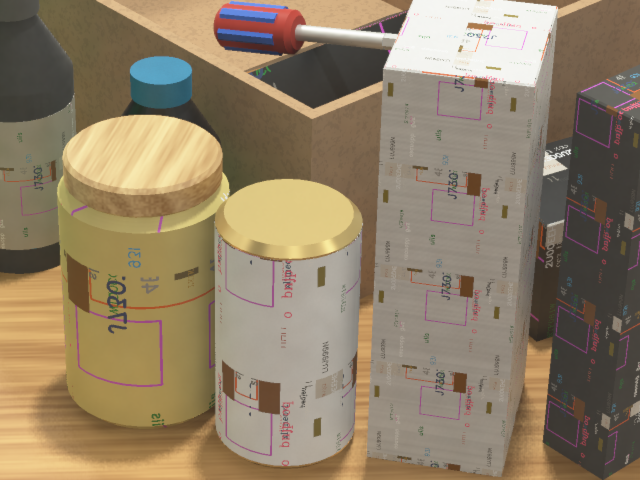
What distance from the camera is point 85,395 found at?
0.99 metres

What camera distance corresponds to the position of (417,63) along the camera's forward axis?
878 millimetres

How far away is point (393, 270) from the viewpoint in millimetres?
925

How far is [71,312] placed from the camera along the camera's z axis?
0.98 metres

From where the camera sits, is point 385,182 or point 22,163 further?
point 22,163

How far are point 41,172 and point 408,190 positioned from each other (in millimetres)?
256

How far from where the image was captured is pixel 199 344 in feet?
3.21

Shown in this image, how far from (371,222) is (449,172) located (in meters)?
0.19

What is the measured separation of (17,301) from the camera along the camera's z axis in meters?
1.09

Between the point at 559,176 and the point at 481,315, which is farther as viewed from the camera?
the point at 559,176

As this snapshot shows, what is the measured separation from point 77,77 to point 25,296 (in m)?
0.14

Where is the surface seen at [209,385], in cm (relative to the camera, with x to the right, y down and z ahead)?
(-5.2, 6.9, 99.5)

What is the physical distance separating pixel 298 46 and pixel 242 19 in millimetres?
36

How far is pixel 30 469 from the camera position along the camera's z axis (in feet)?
3.18

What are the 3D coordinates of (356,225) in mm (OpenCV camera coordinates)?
(16, -6, 929)

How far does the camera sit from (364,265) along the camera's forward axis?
3.569ft

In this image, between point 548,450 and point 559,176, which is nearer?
point 548,450
